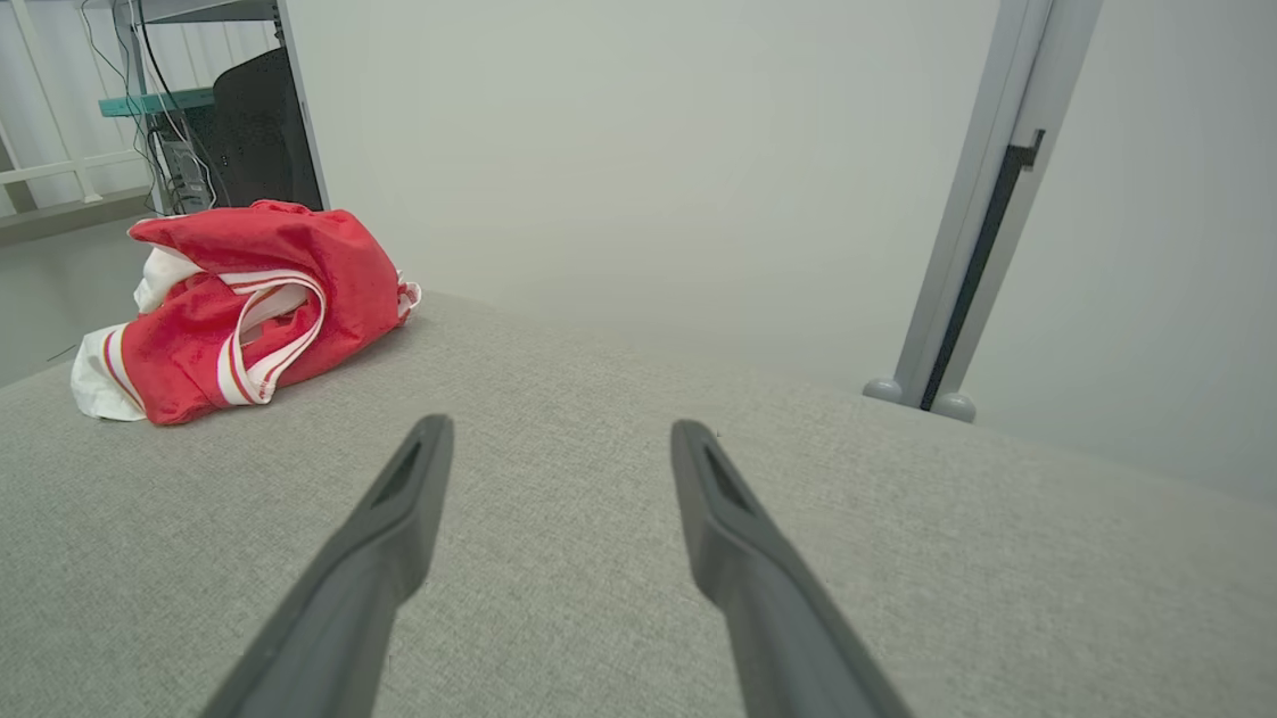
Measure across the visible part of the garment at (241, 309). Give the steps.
Physical size ~ 12.9 cm
Endpoints: (225, 208), (256, 403)
Size in pixels = sqrt((256 - 225)**2 + (403 - 208)**2) = 197 px
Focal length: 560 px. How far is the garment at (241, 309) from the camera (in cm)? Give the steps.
Depth = focal length * physical size / size in pixels = 560 * 12.9 / 197 = 36.7 cm
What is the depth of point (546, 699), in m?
0.185
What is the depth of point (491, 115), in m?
0.768
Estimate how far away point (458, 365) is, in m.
0.398
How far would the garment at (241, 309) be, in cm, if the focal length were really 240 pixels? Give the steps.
Depth = focal length * physical size / size in pixels = 240 * 12.9 / 197 = 15.7 cm
